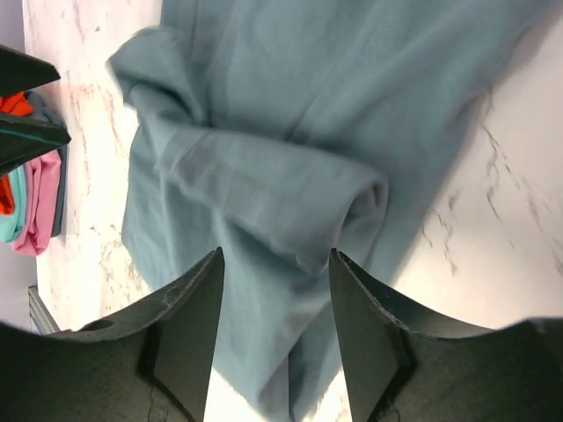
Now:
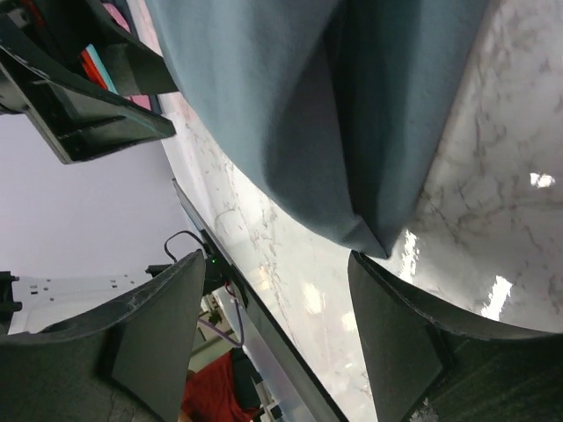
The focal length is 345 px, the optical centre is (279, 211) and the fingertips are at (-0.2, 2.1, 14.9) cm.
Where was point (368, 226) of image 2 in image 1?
[289, 411]
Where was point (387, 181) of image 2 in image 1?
[303, 390]
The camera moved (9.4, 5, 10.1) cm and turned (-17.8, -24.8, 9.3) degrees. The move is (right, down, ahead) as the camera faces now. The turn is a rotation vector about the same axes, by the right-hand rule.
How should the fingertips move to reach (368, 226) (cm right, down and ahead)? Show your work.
Same point in image 1: (289, 411)
Lens distortion: small
Without the rotation = (289, 411) rotated by (17.8, 24.8, -9.3) degrees = (465, 285)
Parallax in x = 465 - 368 = 97 px
Pixels from centre = 465 - 279 = 186 px
Depth = (focal length * move right - pixels from centre * move ahead) / parallax = (345 * 9.4 - 186 * 10.1) / 97 = (3243 - 1878.6) / 97 = 1364.4 / 97 = 14.1 cm
Right of the camera = (x - centre x) * depth / focal length = (368 - 279) * 14.1 / 345 = 3.6 cm
Down from the camera = (y - centre y) * depth / focal length = (226 - 211) * 14.1 / 345 = 0.6 cm
From the fingertips = (right, down, depth) - fingertips = (3.6, 0.6, 14.1) - (-0.2, 2.1, 14.9) = (3.8, -1.5, -0.8) cm
Between the fingers? maybe
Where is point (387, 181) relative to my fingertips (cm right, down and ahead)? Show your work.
Same point in image 1: (303, 390)
Lens distortion: small
Without the rotation = (303, 390) rotated by (17.8, 24.8, -9.3) degrees = (480, 265)
Parallax in x = 480 - 387 = 93 px
Pixels from centre = 480 - 279 = 201 px
Depth = (focal length * move right - pixels from centre * move ahead) / parallax = (345 * 9.4 - 201 * 10.1) / 93 = (3243 - 2030.1) / 93 = 1212.9 / 93 = 13.0 cm
Right of the camera = (x - centre x) * depth / focal length = (387 - 279) * 13.0 / 345 = 4.1 cm
Down from the camera = (y - centre y) * depth / focal length = (181 - 211) * 13.0 / 345 = -1.1 cm
From the fingertips = (right, down, depth) - fingertips = (4.1, -1.1, 13.0) - (-0.2, 2.1, 14.9) = (4.3, -3.2, -1.9) cm
Between the fingers? no
